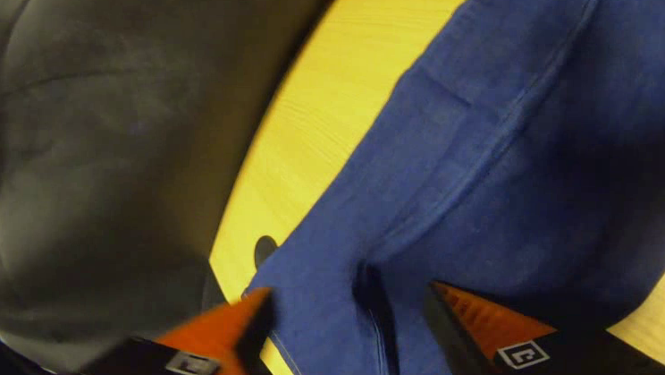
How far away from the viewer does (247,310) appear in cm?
11.3

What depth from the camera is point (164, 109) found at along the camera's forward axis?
29.2cm

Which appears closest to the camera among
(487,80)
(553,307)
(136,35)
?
(553,307)

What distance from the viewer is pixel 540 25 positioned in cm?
11.7

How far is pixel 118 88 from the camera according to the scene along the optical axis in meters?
0.240

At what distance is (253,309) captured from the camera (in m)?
0.114

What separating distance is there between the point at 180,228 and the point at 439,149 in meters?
0.409

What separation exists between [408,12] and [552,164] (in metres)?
0.201

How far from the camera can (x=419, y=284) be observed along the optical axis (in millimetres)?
163

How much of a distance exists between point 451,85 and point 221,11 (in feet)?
0.873

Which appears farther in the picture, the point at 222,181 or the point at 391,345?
the point at 222,181

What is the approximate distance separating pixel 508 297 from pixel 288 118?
0.975ft

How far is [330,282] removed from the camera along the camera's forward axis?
0.739 ft

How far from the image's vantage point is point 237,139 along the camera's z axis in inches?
14.77

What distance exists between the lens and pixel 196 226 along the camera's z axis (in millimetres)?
427

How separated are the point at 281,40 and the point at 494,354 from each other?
15.54 inches

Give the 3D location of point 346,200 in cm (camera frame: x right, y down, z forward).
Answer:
(1.1, 1.2, 23.0)

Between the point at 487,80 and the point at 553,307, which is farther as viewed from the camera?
the point at 487,80

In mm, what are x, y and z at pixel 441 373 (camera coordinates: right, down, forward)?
(63, 132, 131)

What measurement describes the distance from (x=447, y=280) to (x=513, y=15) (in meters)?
0.203

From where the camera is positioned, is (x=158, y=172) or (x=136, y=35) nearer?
(x=136, y=35)

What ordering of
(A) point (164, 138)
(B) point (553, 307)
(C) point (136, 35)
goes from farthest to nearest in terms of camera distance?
1. (A) point (164, 138)
2. (C) point (136, 35)
3. (B) point (553, 307)

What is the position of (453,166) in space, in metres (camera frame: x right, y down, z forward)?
(0.072, -0.013, 0.159)
